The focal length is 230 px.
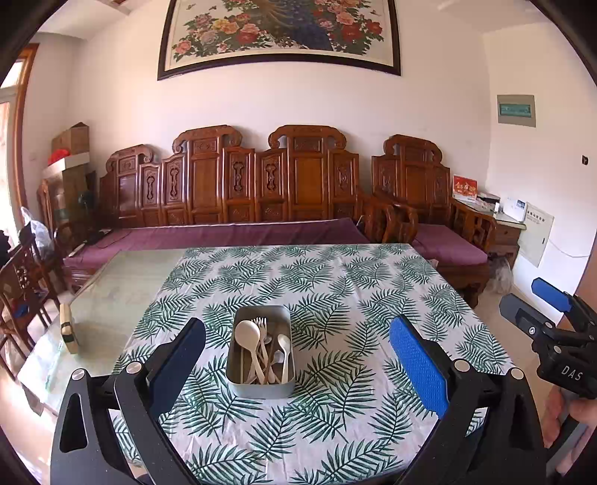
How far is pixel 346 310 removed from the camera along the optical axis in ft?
1.902

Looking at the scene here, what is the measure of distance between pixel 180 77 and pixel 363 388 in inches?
78.48

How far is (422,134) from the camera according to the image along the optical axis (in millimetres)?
1401

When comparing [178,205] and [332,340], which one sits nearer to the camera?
[332,340]

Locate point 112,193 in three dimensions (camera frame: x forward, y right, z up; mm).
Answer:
(1382, -1522, 495)

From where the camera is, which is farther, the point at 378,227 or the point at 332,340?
the point at 378,227

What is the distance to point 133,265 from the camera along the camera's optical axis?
751 mm

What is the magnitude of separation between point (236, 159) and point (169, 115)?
2.190 ft

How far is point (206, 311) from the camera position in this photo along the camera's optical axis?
56.1 centimetres

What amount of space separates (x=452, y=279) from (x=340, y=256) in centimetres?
76.5

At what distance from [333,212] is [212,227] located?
2.661 ft

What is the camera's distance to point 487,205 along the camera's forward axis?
1389mm

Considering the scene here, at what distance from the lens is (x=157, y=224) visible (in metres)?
1.474

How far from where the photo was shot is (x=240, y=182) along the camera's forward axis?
4.750ft

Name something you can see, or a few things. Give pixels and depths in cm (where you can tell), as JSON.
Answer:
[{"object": "metal tray", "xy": [238, 379]}, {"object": "leaf-print tablecloth", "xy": [347, 284], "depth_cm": 68.5}]

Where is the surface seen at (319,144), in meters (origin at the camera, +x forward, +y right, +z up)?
(1.407, 0.140, 0.731)

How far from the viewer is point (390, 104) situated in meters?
1.313

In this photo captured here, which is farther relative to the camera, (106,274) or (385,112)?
(385,112)
